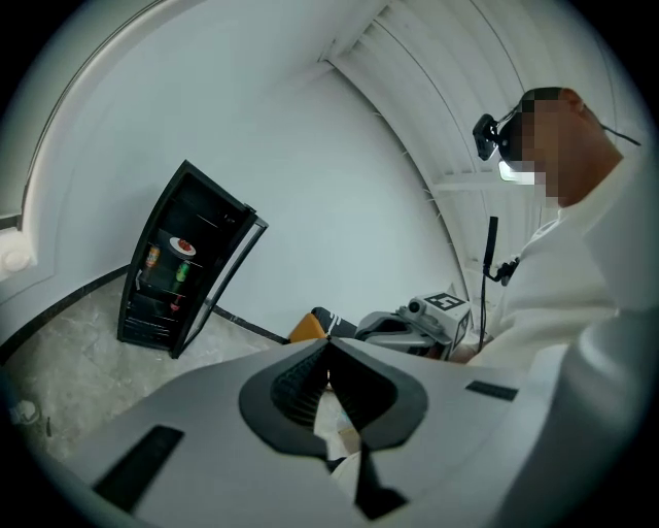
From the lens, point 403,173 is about 163.3 cm away.
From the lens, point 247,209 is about 65.5 cm away.
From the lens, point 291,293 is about 151.7 cm away.
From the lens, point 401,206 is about 174.8 cm away.
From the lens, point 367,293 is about 190.6 cm away.
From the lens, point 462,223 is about 203.1 cm away.
